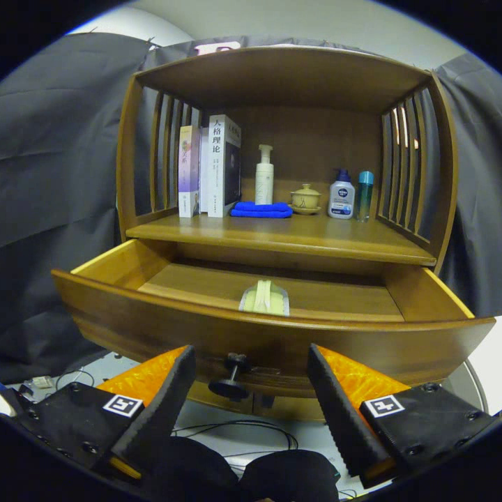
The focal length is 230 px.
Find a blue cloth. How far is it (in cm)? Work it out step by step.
Location: (247, 210)
Edge pixels: (233, 208), (291, 211)
Span in the image = √((291 − 233)² + (211 − 208)²) = 58 px
Physical span ≈ 12.7 cm
Depth = focal length × physical span / span in the image = 230 × 12.7 / 58 = 50.4 cm
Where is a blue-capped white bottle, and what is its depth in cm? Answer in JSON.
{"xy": [339, 210], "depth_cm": 51.4}
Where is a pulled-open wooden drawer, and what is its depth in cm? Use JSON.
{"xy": [160, 304], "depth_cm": 15.6}
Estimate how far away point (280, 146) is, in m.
0.559
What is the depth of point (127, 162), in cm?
32.3
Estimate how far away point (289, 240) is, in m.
0.323
